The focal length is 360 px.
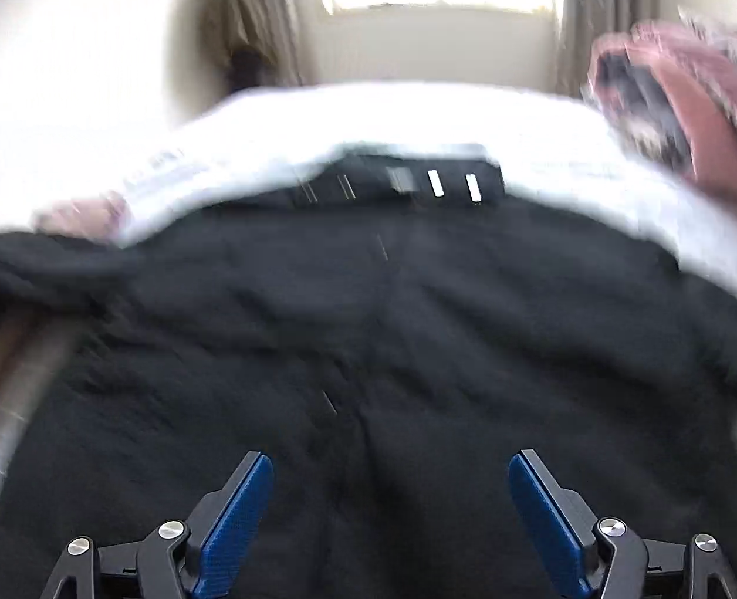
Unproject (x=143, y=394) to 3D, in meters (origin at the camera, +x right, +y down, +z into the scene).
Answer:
(-0.159, 0.059, 0.212)

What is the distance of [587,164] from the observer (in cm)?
48.5

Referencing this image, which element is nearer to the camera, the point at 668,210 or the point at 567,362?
the point at 567,362

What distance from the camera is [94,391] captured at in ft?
0.696

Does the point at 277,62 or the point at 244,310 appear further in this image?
the point at 277,62

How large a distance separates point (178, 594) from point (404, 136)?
63.8 cm

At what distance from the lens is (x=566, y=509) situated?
67 millimetres

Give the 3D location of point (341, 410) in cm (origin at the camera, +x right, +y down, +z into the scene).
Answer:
(-1.6, 6.2, 19.6)

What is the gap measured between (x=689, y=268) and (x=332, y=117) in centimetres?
74.2

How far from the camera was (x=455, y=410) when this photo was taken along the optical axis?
0.190 metres

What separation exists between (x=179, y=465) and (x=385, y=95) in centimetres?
108.4

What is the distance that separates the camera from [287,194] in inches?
16.52

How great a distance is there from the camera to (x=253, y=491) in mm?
91

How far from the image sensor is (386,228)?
0.345m

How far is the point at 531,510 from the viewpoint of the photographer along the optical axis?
0.081 m

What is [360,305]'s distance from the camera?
0.266 meters

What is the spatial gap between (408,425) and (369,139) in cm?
51.8

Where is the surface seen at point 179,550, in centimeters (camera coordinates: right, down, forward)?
(-4.3, 5.2, 5.7)

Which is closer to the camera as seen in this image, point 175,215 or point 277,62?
point 175,215

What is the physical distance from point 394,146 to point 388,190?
0.178 m

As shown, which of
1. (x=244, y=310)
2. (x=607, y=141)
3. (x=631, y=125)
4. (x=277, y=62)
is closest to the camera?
(x=244, y=310)

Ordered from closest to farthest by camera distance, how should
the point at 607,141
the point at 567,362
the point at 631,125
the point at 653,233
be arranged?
the point at 567,362
the point at 653,233
the point at 607,141
the point at 631,125

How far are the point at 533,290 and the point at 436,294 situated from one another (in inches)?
3.03
